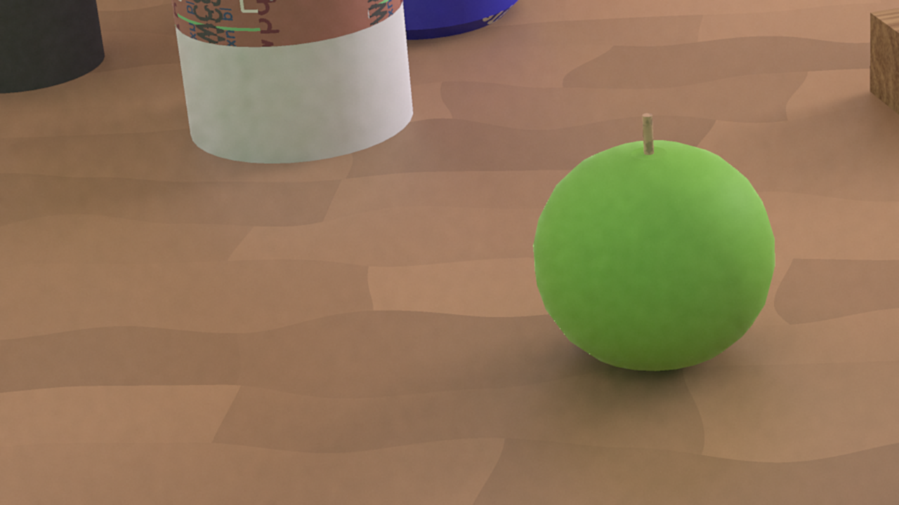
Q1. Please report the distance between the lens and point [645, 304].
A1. ~51.7cm.

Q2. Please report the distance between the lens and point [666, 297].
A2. ~51.6cm.

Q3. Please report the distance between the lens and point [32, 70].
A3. ~77.9cm.

